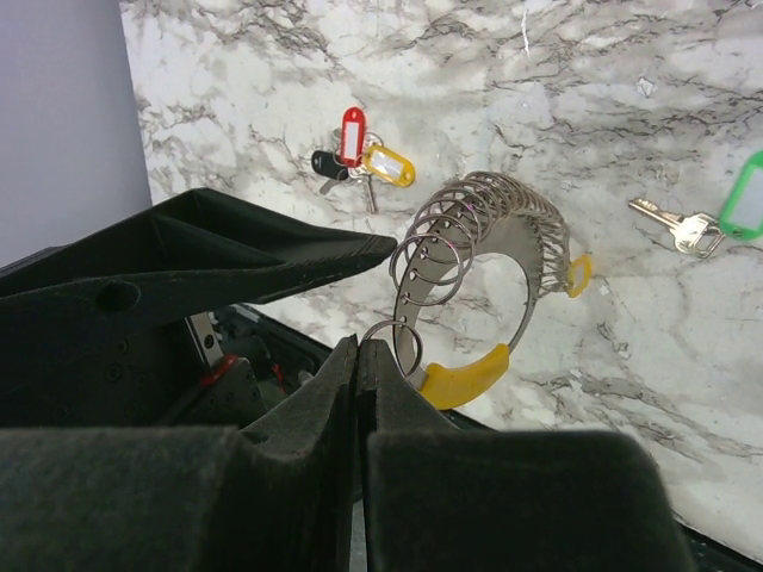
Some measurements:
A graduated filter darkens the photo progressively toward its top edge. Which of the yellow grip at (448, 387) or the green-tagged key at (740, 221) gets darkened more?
The green-tagged key
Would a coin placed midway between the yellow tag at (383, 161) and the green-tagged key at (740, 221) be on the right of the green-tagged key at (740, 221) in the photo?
No
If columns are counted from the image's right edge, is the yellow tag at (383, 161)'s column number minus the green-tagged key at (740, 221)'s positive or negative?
Positive
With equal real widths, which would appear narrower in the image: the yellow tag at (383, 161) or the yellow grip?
The yellow tag
